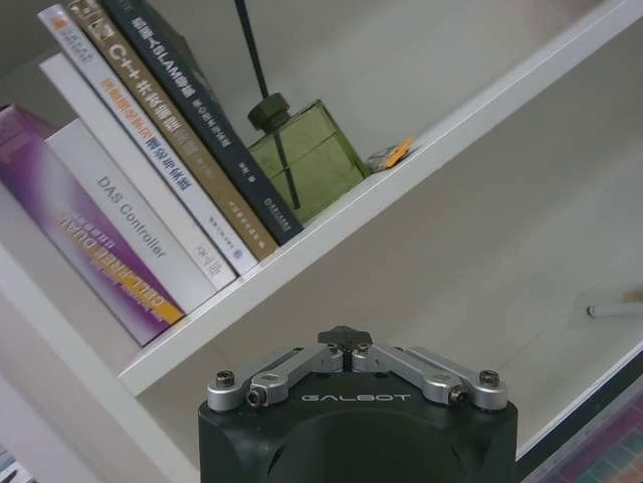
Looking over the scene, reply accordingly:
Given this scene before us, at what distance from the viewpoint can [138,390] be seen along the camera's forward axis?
25.5cm

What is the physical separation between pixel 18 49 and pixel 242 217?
0.338 meters

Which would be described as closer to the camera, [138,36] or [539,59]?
[138,36]

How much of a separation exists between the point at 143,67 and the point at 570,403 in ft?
1.787

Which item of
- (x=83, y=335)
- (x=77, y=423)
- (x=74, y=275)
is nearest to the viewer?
(x=83, y=335)

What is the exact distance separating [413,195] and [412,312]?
6.25 inches

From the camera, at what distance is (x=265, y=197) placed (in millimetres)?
316

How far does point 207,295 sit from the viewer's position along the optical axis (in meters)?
0.314

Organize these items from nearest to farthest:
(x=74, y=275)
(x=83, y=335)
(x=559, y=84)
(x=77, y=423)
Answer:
(x=83, y=335) < (x=74, y=275) < (x=77, y=423) < (x=559, y=84)

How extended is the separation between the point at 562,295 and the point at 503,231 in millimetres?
137

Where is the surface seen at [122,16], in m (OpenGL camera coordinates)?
(-0.148, 0.172, -0.290)

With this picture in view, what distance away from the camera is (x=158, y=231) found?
1.005 ft

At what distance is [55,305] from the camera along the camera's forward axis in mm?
247

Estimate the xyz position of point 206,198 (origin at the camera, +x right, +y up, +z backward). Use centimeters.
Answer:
(-8.9, 3.8, -30.7)

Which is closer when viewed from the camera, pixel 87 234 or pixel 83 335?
pixel 83 335

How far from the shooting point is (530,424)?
456mm

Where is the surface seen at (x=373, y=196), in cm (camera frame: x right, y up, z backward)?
(3.7, 3.5, -27.8)

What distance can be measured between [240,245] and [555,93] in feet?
1.716

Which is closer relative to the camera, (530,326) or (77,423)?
(77,423)

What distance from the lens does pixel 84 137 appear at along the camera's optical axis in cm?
29.4

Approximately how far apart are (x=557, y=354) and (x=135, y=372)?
51.4cm

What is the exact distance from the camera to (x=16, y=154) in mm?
288

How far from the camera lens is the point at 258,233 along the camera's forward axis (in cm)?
31.6
